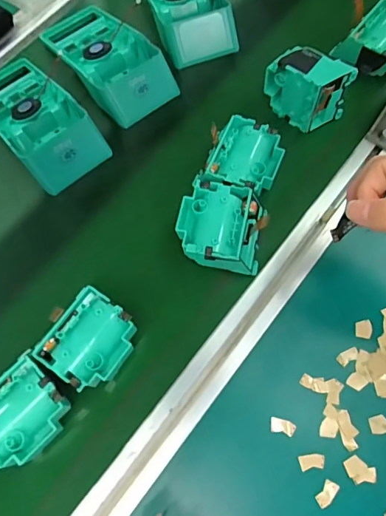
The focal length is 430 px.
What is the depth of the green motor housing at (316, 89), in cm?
44.4
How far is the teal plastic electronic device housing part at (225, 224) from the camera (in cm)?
41.4
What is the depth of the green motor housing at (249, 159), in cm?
43.8
